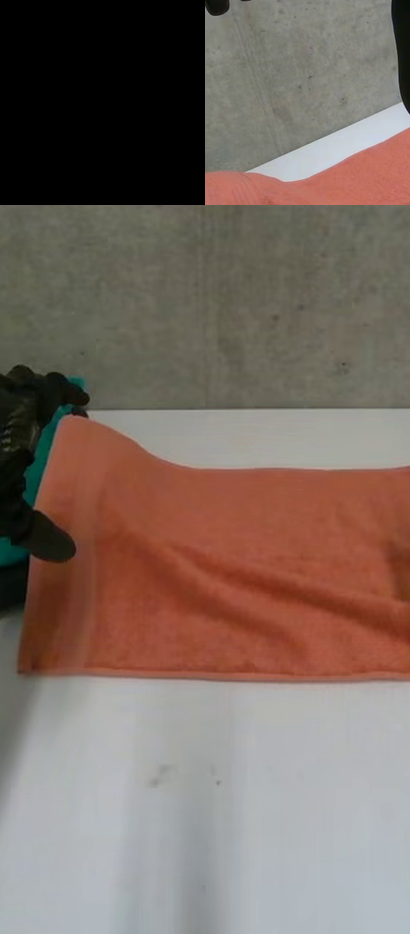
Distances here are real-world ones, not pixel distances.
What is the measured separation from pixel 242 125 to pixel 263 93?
95 millimetres

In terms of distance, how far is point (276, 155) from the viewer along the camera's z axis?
0.73 m

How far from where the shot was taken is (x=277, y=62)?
713mm

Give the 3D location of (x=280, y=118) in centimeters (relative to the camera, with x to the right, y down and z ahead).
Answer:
(-7.1, 4.0, 73.0)

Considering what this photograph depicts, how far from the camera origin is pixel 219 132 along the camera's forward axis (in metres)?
0.67

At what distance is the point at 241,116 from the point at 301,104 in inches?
6.28

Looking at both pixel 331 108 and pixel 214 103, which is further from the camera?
pixel 331 108

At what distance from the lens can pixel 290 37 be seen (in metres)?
0.72

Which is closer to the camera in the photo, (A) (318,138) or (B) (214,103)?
(B) (214,103)

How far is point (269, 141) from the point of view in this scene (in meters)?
0.72

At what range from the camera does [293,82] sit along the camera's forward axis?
0.73 m

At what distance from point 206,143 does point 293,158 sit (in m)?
0.21

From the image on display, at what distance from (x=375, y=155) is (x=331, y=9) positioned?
1.403 feet

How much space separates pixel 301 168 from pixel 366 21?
465 mm

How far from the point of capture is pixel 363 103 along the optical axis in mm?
829

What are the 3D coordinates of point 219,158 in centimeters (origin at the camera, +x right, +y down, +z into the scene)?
(-21.4, 13.6, 67.6)

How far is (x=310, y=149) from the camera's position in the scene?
72.5 centimetres

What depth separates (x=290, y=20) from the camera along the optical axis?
2.355 feet

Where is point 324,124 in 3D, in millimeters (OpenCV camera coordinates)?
(44, 60, 782)

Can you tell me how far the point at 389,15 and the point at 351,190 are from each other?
0.59 m
